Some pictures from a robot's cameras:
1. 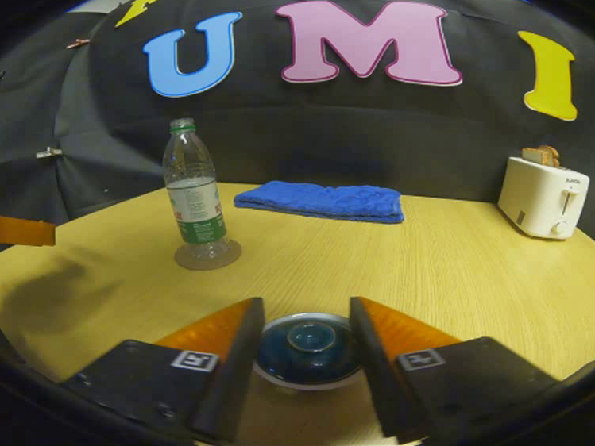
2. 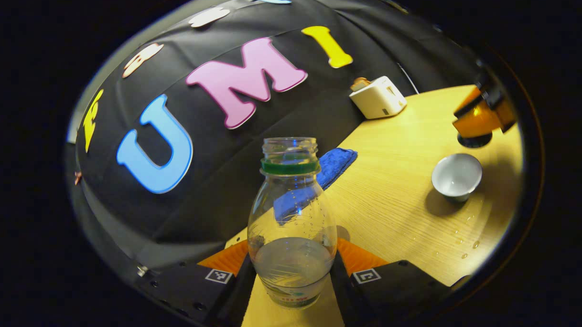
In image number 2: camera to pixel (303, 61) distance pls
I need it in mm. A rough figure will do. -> 468 millimetres
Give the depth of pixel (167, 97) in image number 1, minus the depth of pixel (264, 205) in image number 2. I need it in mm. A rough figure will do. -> 535 millimetres
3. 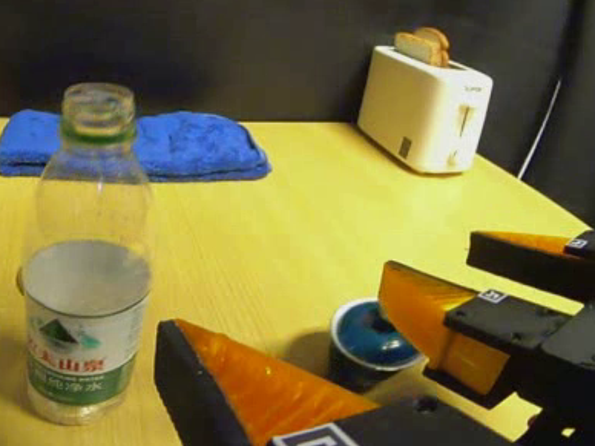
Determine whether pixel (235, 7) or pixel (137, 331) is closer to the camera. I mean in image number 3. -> pixel (137, 331)
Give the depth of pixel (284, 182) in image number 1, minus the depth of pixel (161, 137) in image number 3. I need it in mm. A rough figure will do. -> 109 millimetres
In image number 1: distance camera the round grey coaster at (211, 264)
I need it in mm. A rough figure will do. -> 345 millimetres
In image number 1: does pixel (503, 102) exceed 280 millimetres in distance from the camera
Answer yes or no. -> yes
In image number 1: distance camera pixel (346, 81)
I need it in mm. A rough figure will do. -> 483 millimetres
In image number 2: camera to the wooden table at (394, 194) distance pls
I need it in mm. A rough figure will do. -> 235 millimetres
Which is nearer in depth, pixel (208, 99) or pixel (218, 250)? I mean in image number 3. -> pixel (218, 250)
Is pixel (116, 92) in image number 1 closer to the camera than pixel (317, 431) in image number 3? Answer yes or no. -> no
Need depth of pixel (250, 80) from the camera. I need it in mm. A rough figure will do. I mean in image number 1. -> 541 millimetres
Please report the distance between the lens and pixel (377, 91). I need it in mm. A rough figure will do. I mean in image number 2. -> 431 millimetres
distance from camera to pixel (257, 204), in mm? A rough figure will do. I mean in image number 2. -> 87 millimetres
